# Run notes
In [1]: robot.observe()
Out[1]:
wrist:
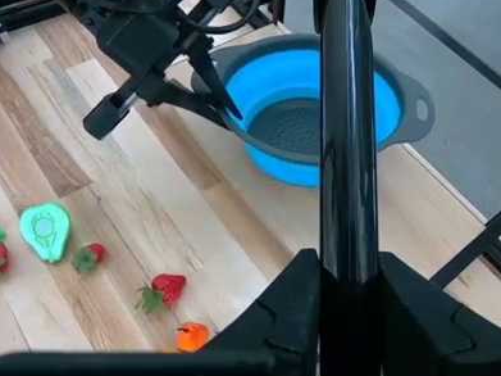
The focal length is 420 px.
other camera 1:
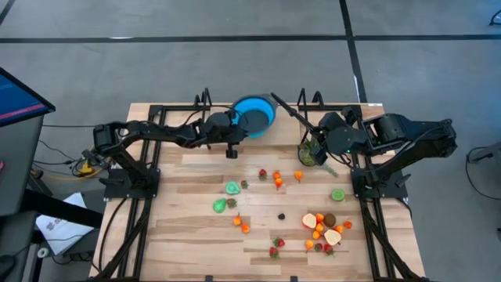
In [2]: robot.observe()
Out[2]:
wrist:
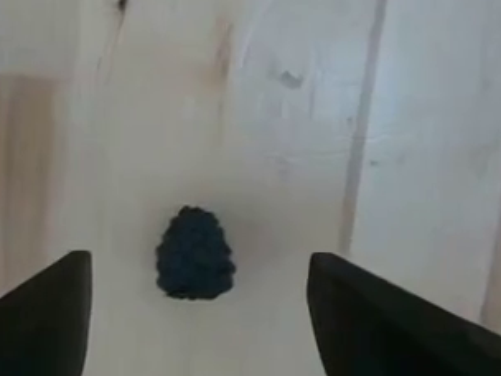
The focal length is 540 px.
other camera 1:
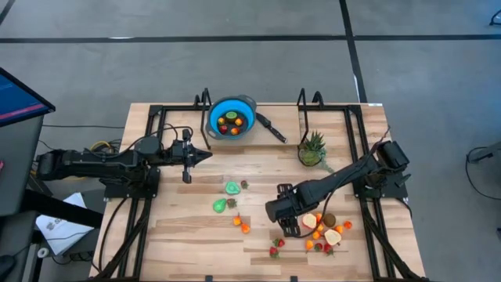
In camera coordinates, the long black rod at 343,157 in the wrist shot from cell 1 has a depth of 4 inches.
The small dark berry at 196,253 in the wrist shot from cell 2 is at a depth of 6 inches.
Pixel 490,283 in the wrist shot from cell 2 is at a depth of 7 inches.
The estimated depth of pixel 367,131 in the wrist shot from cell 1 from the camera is 4 inches.
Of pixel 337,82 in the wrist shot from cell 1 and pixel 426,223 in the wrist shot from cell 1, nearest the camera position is pixel 337,82 in the wrist shot from cell 1.
